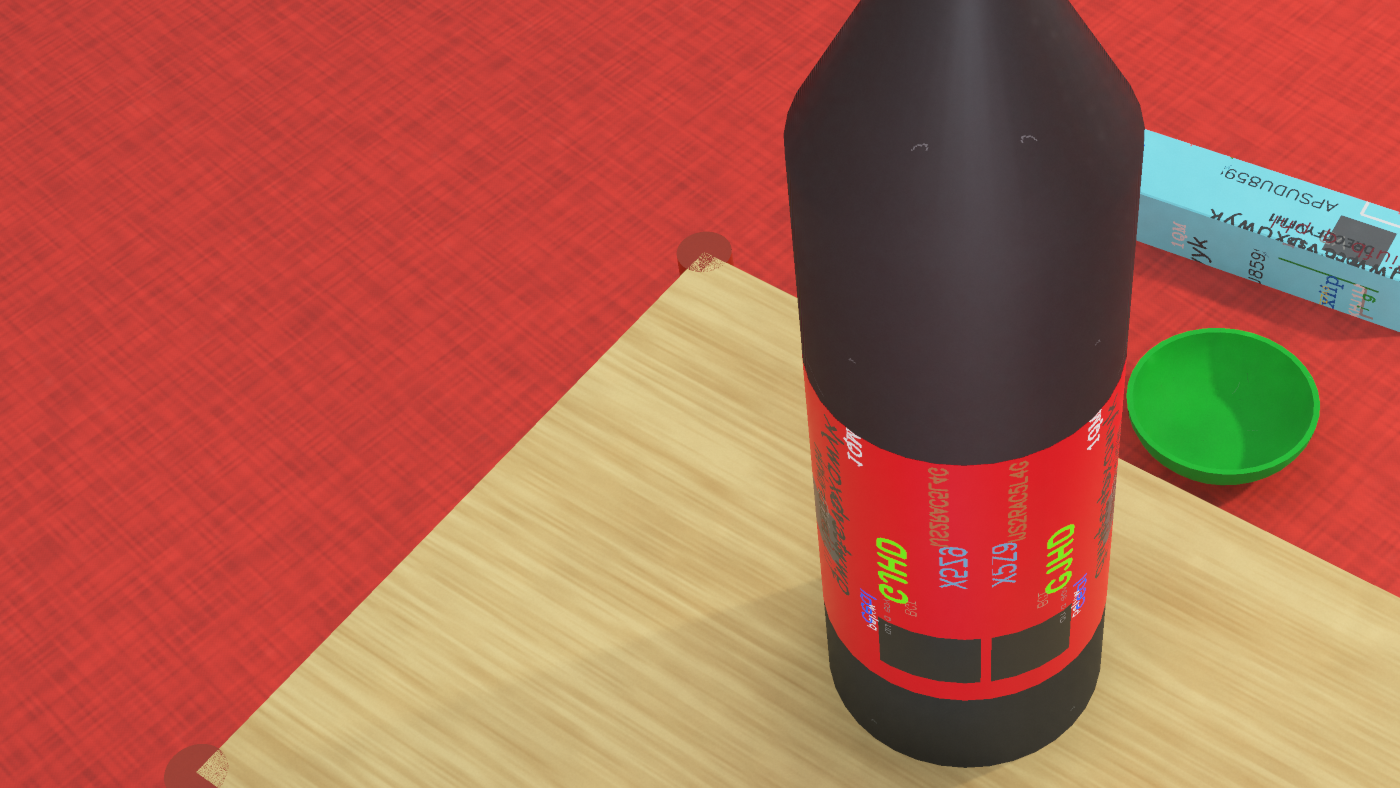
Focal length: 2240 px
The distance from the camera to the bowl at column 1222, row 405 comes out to 116.0 cm.
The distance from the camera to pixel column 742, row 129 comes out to 132.9 cm.
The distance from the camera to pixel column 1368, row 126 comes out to 128.3 cm.
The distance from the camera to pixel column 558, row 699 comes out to 73.0 cm.
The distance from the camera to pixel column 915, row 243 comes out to 52.3 cm.
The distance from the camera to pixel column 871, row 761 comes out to 70.5 cm.
